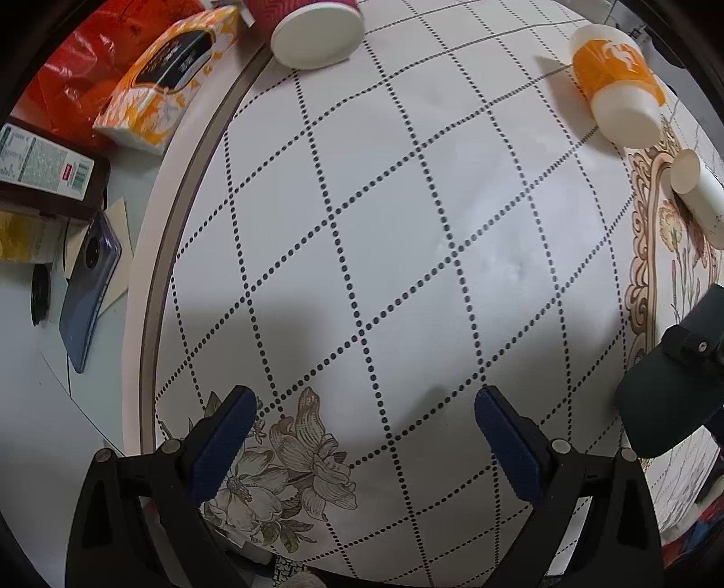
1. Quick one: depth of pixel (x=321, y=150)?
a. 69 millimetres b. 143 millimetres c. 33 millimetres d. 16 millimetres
b
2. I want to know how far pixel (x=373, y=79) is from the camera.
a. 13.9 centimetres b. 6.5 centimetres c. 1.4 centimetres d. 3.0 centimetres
a
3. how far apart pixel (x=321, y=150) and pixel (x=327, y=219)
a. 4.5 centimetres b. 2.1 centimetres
a
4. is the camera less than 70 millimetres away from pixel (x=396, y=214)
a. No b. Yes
a
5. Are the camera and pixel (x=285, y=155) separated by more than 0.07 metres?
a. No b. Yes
b
